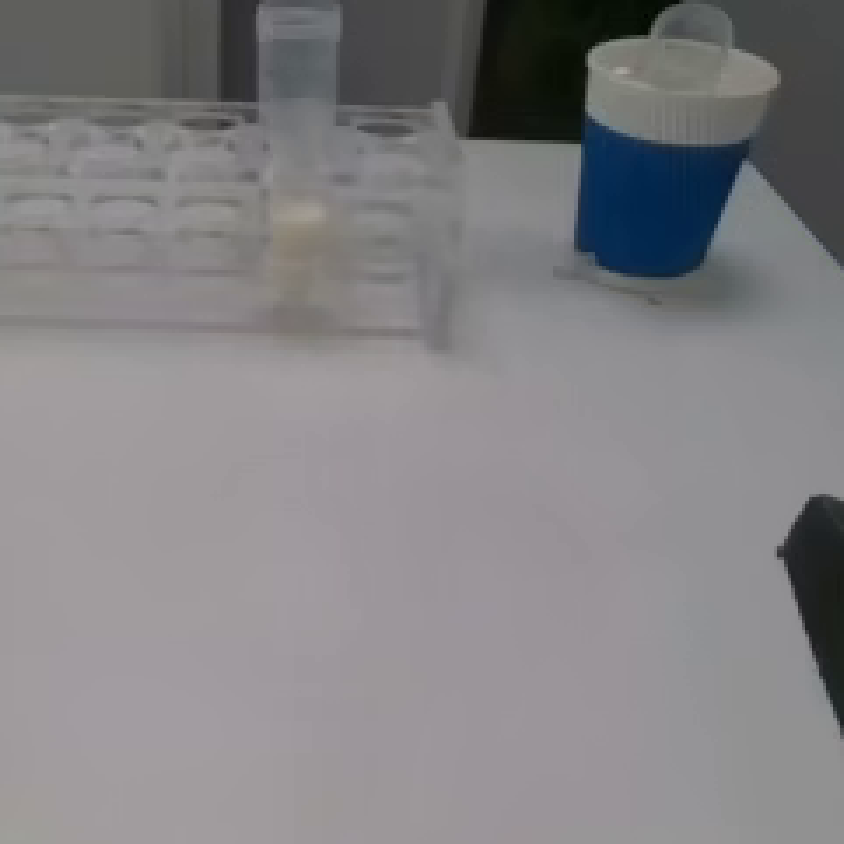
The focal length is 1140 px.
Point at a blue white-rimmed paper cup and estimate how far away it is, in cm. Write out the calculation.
Location: (667, 138)
Edges: (583, 153), (737, 168)
Apparent span = sqrt((737 - 583)^2 + (168 - 153)^2) = 155 px
Real span: about 6.2 cm
Depth = focal length * real span / apparent span = 1140 * 6.2 / 155 = 45.6 cm
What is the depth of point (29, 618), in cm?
33.2
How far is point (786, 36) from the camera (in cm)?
139.6
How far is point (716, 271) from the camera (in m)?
0.519
